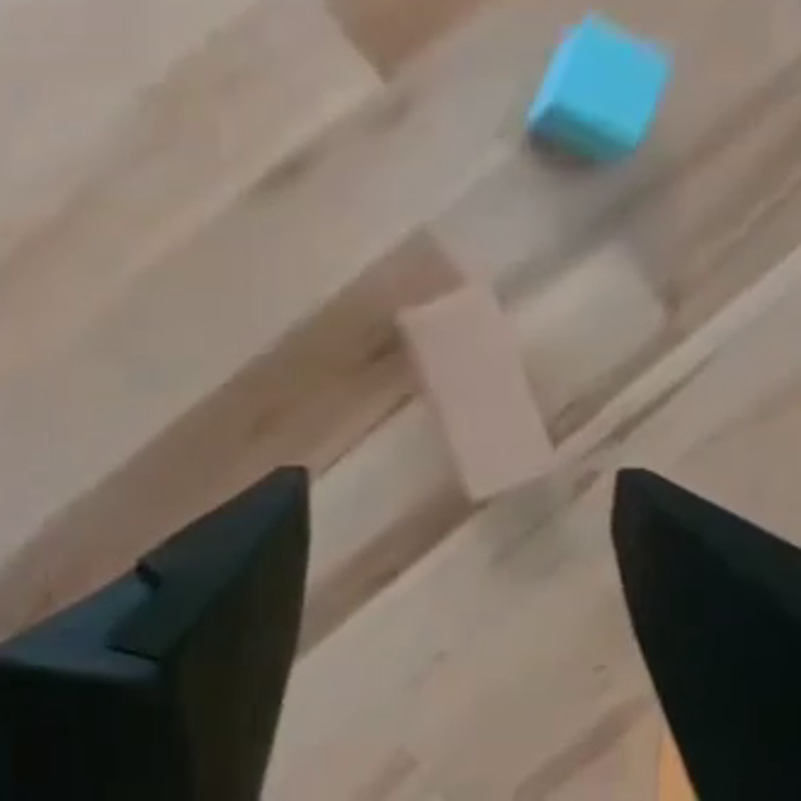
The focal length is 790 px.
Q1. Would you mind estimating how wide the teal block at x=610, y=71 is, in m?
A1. Approximately 0.035 m.

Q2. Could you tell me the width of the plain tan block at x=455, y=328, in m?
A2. Approximately 0.030 m.

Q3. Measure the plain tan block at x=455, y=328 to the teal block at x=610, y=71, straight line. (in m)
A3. Approximately 0.091 m.

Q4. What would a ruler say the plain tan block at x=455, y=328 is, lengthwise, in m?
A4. Approximately 0.061 m.

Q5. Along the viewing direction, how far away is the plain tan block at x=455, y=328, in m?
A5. Approximately 0.238 m.

